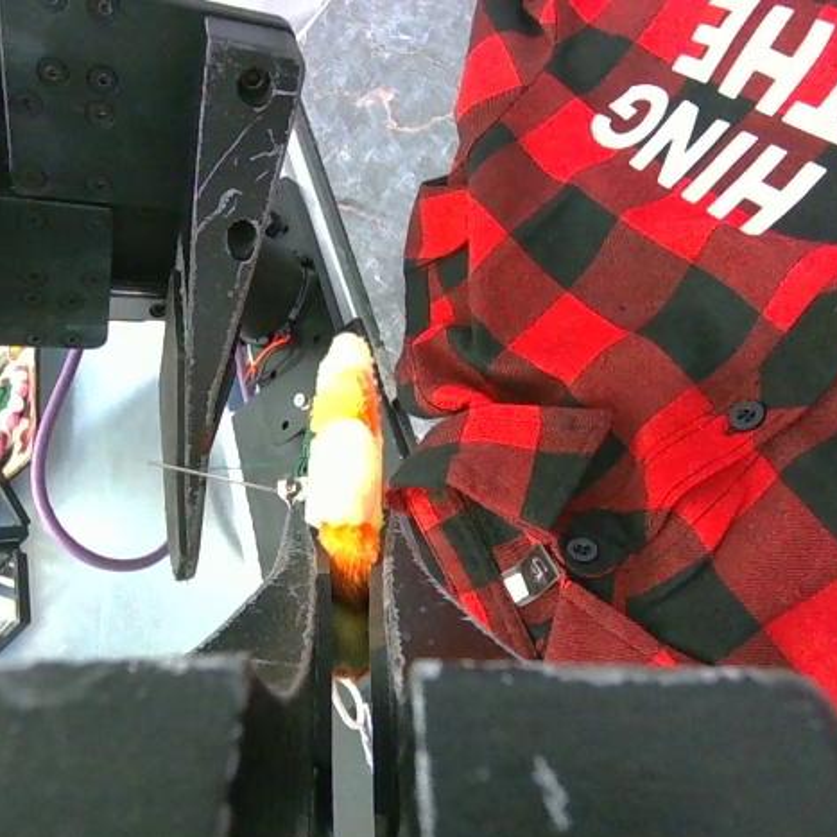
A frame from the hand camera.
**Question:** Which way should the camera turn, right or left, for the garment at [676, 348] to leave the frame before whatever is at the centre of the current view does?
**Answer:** left

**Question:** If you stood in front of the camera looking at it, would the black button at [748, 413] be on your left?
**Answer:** yes

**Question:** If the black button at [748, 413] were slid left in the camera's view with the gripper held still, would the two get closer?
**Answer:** yes

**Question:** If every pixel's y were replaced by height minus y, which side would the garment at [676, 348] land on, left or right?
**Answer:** right

